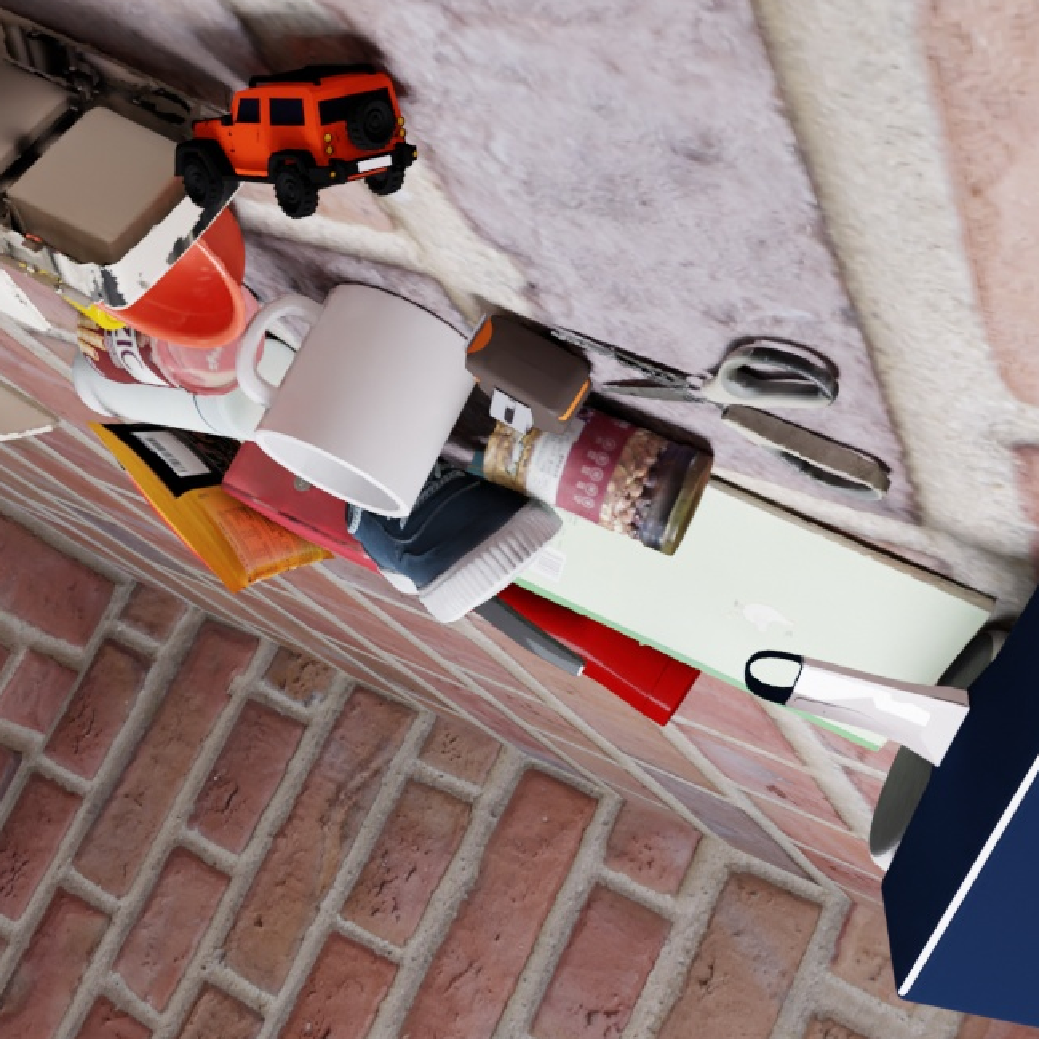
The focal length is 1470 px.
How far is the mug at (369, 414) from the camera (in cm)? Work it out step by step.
Edge pixels: (243, 338), (447, 440)
True size across the line of sight ≈ 11.9 cm
Size in the image = √((447 - 243)² + (440 - 338)²) = 228 px
Depth = focal length × true size / size in the image = 1470 × 11.9 / 228 = 76.7 cm
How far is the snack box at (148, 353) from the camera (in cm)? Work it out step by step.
Edge pixels: (77, 335), (260, 308)
True size across the line of sight ≈ 11.2 cm
Size in the image = √((260 - 77)² + (335 - 308)²) = 185 px
Depth = focal length × true size / size in the image = 1470 × 11.2 / 185 = 89.0 cm
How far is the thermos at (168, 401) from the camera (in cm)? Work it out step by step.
Edge pixels: (70, 380), (292, 362)
True size across the line of sight ≈ 15.3 cm
Size in the image = √((292 - 70)² + (380 - 362)²) = 223 px
Depth = focal length × true size / size in the image = 1470 × 15.3 / 223 = 100.9 cm
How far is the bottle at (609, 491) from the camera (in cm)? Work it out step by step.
Edge pixels: (495, 424), (696, 508)
True size across the line of sight ≈ 11.2 cm
Size in the image = √((696 - 495)² + (508 - 424)²) = 218 px
Depth = focal length × true size / size in the image = 1470 × 11.2 / 218 = 75.5 cm
